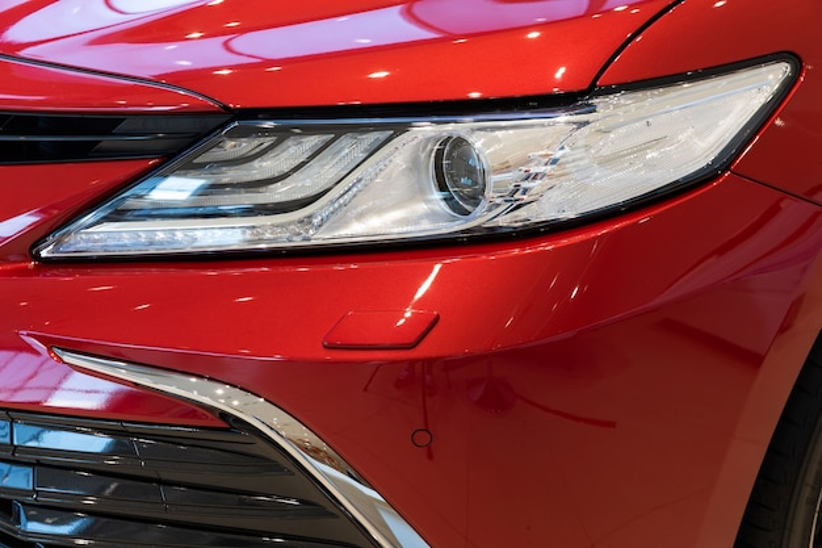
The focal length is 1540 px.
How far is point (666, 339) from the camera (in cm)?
128.6
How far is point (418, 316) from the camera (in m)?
1.24
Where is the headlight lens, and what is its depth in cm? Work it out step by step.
Location: (430, 171)
Endpoints: (36, 250), (771, 108)
Size in the image = sqrt((771 - 36)^2 + (250 - 108)^2) = 749 px
True size: about 64.0 cm
Depth = focal length * true size / size in the image = 1540 * 64.0 / 749 = 131.6 cm
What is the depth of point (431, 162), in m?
1.31
